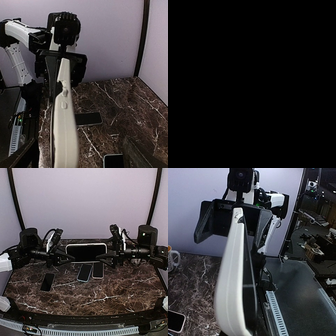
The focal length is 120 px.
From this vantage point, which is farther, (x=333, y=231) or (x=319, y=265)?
(x=333, y=231)

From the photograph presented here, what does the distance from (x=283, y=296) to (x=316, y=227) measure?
6.03 meters

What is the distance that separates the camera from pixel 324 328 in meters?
0.41

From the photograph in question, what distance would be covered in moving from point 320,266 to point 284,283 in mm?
2571

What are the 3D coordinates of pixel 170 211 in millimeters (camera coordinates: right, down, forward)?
(-499, -252, 595)

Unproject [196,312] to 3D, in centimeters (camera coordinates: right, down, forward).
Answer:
(-20.1, 22.5, 37.3)

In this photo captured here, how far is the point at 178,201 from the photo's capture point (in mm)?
577

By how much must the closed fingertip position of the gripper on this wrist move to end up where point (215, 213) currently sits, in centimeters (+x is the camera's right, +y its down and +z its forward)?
(-6.3, -12.9, 12.5)

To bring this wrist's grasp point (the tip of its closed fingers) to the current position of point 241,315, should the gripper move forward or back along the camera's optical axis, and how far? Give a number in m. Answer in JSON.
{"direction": "back", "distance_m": 0.049}

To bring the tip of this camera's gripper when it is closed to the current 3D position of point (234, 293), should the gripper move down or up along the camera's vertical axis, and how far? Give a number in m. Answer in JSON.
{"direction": "up", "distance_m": 0.037}

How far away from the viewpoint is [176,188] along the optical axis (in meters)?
0.53

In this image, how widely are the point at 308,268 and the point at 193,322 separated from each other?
840 millimetres

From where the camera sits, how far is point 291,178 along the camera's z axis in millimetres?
613

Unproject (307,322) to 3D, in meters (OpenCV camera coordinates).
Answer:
(0.252, 0.307, 0.430)

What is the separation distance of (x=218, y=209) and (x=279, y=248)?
702 mm

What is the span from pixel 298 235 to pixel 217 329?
191.32 inches

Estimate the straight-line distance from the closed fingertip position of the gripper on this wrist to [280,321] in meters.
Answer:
0.42

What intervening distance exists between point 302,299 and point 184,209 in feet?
2.75

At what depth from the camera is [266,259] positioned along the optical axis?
2.725ft

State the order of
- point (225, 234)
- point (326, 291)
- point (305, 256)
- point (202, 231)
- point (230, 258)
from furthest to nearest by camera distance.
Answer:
point (305, 256) > point (326, 291) > point (225, 234) > point (202, 231) > point (230, 258)

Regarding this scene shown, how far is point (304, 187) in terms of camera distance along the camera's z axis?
2.091ft

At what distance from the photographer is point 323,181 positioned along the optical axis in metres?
3.74

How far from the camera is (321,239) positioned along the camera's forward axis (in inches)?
127.19

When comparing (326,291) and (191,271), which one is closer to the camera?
(191,271)

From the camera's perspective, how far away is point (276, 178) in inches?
23.94

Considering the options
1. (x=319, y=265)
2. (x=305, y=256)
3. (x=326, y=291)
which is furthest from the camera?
(x=305, y=256)

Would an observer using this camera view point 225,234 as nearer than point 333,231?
Yes
